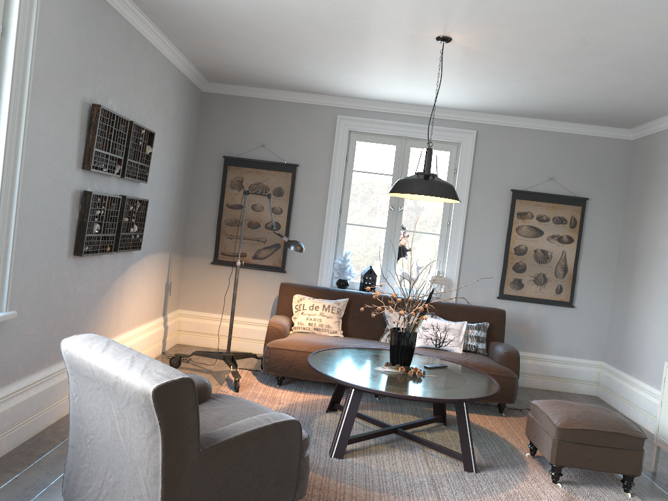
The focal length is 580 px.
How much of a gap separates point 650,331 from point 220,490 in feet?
14.3

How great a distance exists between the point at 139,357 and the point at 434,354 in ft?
10.1

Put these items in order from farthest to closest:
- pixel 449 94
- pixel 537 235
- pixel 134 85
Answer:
pixel 537 235
pixel 449 94
pixel 134 85

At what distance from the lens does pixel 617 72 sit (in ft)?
13.6

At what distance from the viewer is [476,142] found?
5.97 meters

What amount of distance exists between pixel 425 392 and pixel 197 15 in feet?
9.61

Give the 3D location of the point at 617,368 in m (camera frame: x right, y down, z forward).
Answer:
(2.78, 1.19, 5.67)

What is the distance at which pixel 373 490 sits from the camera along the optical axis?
3116 mm

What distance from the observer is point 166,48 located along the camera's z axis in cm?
474

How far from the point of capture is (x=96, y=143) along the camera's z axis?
3.64 meters

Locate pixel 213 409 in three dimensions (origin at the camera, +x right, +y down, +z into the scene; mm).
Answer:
(-590, 801, 2837)

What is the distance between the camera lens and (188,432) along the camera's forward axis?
2.11 m

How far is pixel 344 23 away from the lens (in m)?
3.80

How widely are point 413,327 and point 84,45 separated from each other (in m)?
2.73

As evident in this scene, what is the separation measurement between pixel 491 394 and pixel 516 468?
1.85 feet

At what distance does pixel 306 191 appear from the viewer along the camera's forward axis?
6.03m

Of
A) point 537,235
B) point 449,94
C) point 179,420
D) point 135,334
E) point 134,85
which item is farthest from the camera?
point 537,235

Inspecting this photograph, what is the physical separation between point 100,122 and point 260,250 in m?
2.61

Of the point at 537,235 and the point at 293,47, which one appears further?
the point at 537,235

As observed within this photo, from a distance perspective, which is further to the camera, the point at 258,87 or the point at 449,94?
the point at 258,87

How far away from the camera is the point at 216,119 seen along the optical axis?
6.04 meters

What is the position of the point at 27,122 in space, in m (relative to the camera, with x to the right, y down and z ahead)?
(-1.54, -0.62, 2.90)

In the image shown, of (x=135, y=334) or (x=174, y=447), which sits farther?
(x=135, y=334)
